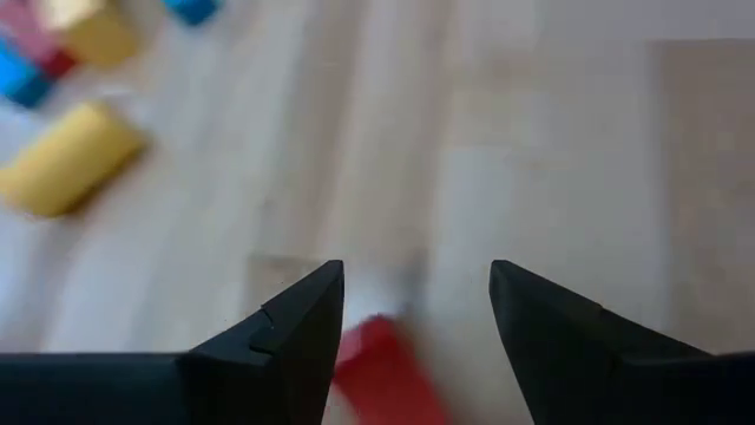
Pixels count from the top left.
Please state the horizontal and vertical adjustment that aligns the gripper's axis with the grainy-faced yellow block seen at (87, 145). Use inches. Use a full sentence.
To center the grainy-faced yellow block seen at (87, 145) on the tool axis, the gripper moves 5.9 in left and 1.0 in up.

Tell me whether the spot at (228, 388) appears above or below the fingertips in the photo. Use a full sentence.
The spot at (228, 388) appears below the fingertips in the photo.

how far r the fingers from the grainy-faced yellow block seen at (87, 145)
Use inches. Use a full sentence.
The straight-line distance between the gripper tips and the grainy-faced yellow block seen at (87, 145) is 6.8 in.

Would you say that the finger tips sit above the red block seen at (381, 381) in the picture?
Yes.

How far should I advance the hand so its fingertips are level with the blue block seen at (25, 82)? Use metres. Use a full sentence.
The forward offset of the blue block seen at (25, 82) from the gripper's fingertips along the approach axis is 0.133 m.

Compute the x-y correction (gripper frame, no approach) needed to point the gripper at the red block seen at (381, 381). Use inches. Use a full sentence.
In gripper coordinates, pointing the fingers straight at the red block seen at (381, 381) calls for a shift of 0.4 in left and 1.9 in down.

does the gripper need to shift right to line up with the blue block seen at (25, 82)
no

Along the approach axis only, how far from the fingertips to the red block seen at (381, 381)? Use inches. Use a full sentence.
Only counting the approach direction, the red block seen at (381, 381) is forward of the fingertip plane by 0.5 in.

